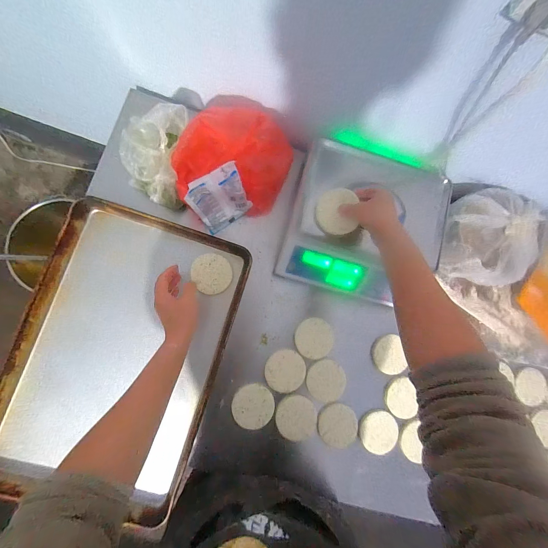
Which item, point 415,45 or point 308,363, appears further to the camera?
point 308,363

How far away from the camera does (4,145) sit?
1322 mm

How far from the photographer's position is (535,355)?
744 millimetres

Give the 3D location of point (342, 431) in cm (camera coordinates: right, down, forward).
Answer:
(16.1, 37.2, 63.5)

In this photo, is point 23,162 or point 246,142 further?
point 23,162

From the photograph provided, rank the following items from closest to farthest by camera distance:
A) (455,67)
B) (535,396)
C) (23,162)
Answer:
(455,67)
(535,396)
(23,162)

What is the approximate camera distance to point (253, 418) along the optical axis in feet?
2.01

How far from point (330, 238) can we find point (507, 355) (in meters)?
0.60

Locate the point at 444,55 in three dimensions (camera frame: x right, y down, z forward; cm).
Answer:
(27.6, -35.3, 43.6)

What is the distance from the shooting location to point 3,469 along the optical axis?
56.3cm

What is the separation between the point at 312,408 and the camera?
2.092 ft

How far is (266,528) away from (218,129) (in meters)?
0.64

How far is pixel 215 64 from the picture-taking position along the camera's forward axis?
588 millimetres

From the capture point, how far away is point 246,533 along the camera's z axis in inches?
13.54

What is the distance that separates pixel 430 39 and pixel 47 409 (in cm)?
103.6

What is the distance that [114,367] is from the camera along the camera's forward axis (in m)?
0.68

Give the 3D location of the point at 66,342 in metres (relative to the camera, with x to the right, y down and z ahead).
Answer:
(-0.477, 0.158, 0.620)

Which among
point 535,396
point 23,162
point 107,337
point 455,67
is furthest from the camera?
point 23,162

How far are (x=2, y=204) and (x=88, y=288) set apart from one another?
1216 mm

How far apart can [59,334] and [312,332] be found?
58.1 centimetres

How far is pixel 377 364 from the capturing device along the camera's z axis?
2.233 ft

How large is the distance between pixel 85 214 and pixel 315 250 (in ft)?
1.70

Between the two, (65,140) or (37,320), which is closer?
(37,320)
